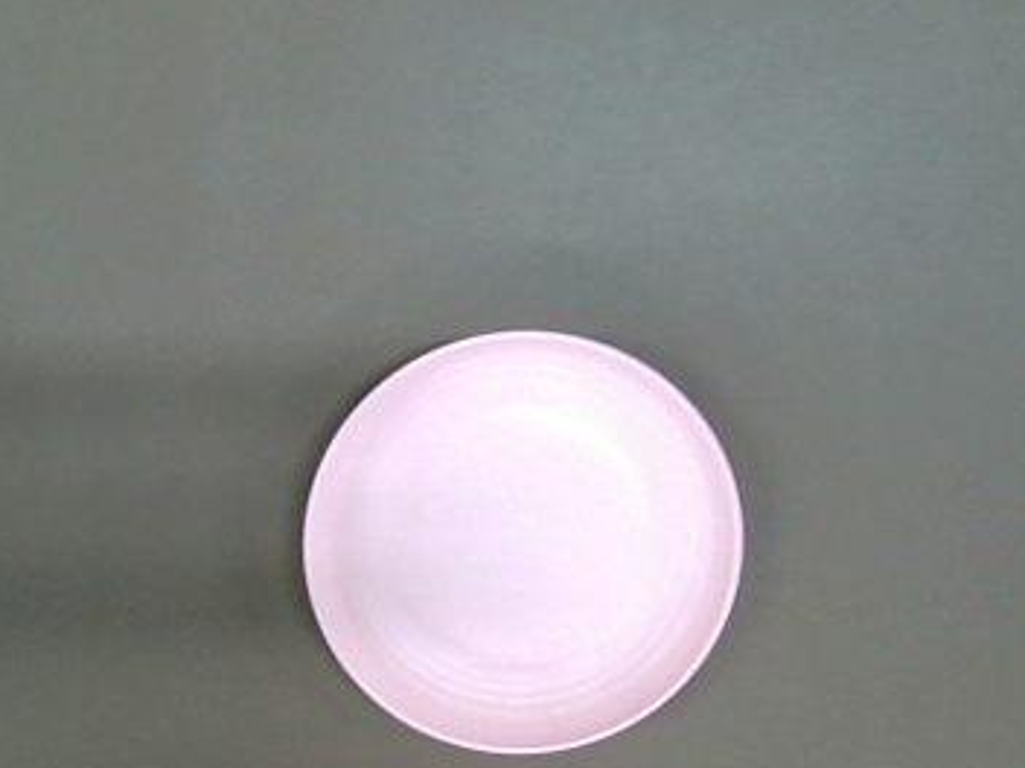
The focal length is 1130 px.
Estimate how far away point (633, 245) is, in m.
0.504
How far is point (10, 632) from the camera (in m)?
0.533
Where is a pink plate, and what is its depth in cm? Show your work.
Position in the image: (522, 507)
Endpoints: (304, 542), (741, 542)
Span in pixels = 741 − 304 = 437 px
Physical span ≈ 19.8 cm
Distance = focal length × physical span / span in pixels = 1130 × 19.8 / 437 = 51.2 cm
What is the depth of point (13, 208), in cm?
49.1
